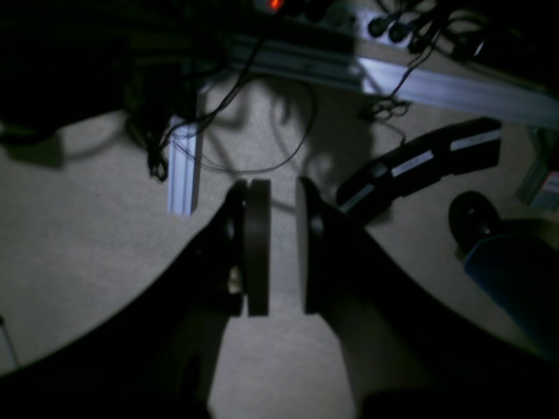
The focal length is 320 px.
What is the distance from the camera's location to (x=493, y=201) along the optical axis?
2.473 feet

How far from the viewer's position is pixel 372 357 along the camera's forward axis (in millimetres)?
63

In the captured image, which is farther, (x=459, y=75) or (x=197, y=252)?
(x=459, y=75)

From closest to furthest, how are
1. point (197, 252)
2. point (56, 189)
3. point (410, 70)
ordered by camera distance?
point (197, 252) → point (410, 70) → point (56, 189)

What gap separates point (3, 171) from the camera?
0.854m

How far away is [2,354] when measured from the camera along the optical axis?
115.6cm

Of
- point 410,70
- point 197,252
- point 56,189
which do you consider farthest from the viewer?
point 56,189

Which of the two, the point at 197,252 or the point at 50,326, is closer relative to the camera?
the point at 197,252

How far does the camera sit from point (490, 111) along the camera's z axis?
65.1cm

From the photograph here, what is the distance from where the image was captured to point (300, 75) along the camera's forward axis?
654mm

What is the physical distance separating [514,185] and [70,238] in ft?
3.868

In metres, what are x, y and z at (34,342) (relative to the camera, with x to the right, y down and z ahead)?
(-0.861, 0.468, 1.110)

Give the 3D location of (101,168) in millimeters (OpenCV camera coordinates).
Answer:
(-469, -108, 836)

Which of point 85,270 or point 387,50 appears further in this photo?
point 85,270

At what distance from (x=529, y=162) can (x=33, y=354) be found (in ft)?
5.338

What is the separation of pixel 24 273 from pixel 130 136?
1.982 feet

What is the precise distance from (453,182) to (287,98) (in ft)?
1.408

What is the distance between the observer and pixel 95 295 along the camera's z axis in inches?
39.97

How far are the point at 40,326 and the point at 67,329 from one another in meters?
0.097

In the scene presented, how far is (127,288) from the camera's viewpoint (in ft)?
3.277

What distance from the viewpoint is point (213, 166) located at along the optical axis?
2.640ft

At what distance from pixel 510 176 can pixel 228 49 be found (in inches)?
26.78

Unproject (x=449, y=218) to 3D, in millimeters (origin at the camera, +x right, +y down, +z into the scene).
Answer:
(417, 22, 781)
